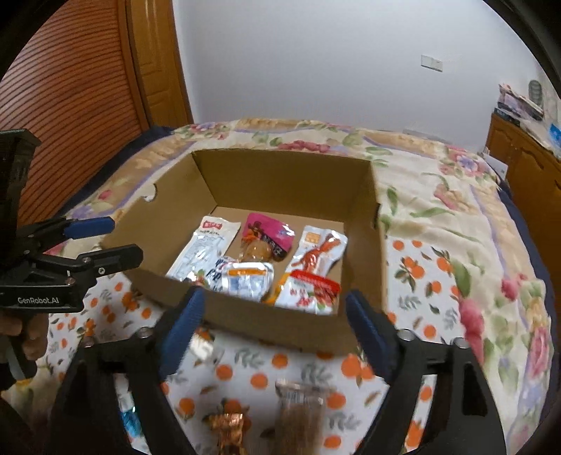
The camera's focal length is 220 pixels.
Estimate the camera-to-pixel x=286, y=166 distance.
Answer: 0.329 meters
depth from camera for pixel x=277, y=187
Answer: 0.361 meters
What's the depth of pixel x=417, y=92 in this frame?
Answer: 1.035 meters
